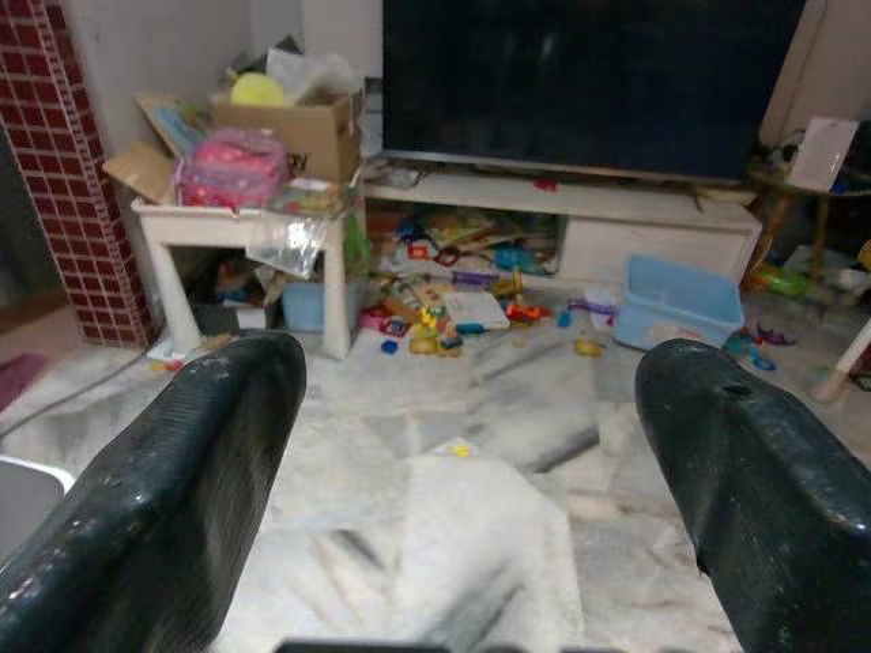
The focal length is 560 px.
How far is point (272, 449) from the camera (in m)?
0.087
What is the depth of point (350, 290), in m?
1.427
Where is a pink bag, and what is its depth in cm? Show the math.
Location: (234, 170)
Edges: (180, 166), (287, 172)
Span in the image = sqrt((287 - 180)^2 + (172 - 166)^2) = 107 px
Real span: about 23.0 cm
Depth = focal length * real span / span in the image = 560 * 23.0 / 107 = 120.4 cm
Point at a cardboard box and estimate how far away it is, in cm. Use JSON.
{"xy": [324, 143], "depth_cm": 130.4}
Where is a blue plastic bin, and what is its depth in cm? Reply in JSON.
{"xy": [304, 295], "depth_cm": 143.5}
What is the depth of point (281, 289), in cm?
143.1
